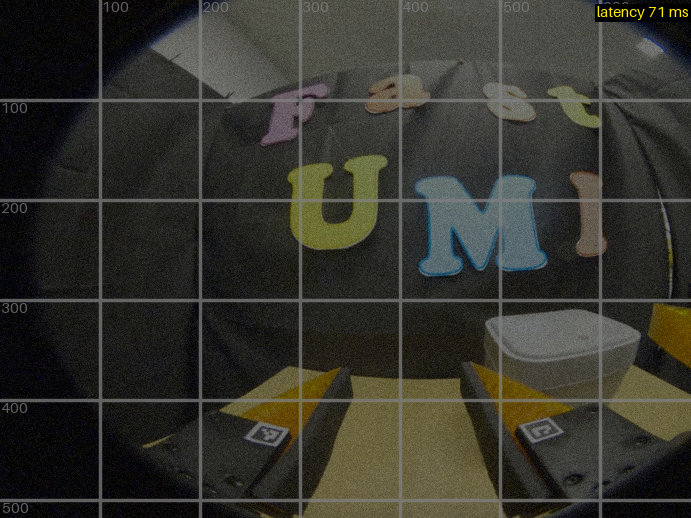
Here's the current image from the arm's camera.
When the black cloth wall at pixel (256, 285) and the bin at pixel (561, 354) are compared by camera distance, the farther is the black cloth wall.
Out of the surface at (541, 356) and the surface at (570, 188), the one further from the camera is the surface at (570, 188).
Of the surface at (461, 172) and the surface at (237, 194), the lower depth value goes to the surface at (461, 172).
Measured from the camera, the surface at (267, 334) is 878 millimetres away.
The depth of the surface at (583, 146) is 531 millimetres.
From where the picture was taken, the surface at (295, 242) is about 851 millimetres away.
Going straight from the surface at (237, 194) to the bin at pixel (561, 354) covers 1165 millimetres.
